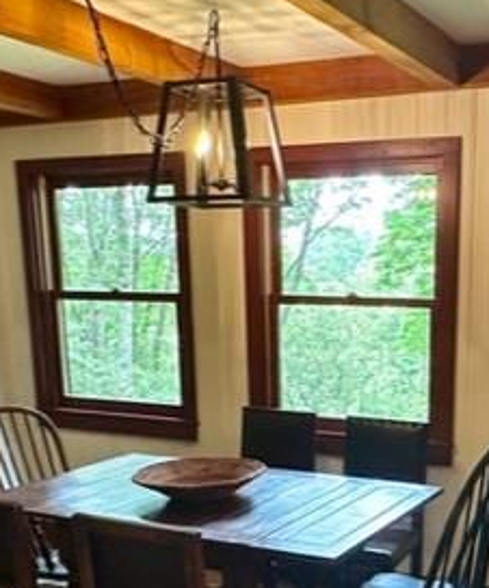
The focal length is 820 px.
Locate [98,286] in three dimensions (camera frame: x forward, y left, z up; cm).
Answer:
(458, 82, 3)

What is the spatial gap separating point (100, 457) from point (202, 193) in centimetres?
258

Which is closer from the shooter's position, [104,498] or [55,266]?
[104,498]

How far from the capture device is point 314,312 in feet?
13.3

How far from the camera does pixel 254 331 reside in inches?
163

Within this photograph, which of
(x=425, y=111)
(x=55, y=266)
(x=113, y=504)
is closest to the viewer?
(x=113, y=504)

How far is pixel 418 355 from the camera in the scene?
387 cm

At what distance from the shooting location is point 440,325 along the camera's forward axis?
379cm

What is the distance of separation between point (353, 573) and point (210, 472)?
0.67 metres

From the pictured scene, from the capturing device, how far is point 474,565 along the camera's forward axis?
2687mm

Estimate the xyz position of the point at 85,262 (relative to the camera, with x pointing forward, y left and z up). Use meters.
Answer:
(4.61, 0.90, 0.17)

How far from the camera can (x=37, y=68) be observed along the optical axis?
3.94 meters

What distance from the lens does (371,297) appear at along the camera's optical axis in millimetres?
3933

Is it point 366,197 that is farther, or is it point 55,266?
point 55,266

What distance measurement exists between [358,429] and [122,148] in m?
1.93

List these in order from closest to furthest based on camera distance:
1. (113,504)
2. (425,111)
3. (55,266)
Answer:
1. (113,504)
2. (425,111)
3. (55,266)

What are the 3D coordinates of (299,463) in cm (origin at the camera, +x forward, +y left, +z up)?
(367, -25, -77)

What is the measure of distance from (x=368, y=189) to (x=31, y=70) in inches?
67.3

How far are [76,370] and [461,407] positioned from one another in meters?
2.17

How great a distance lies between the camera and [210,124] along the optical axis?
2.45 meters

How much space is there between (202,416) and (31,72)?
6.30ft

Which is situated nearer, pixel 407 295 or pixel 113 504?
pixel 113 504

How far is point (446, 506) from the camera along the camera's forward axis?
12.6ft
